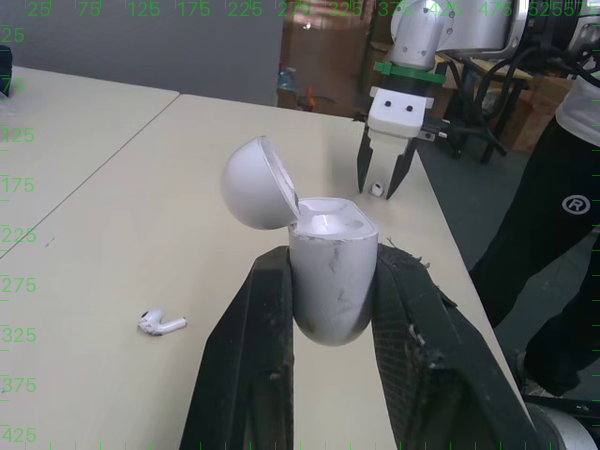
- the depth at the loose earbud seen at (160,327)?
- approx. 24.1cm
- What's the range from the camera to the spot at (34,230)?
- approx. 30.7cm
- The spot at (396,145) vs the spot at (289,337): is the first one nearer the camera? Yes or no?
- no
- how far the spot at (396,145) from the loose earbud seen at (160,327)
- approx. 26.1cm
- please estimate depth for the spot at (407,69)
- approx. 34.2cm
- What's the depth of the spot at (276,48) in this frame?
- approx. 72.8cm
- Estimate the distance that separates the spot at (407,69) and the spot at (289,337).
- approx. 33.7cm
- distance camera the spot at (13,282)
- approx. 26.1cm
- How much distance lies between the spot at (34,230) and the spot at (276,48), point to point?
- approx. 57.7cm
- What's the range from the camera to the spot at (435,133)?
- approx. 36.1cm
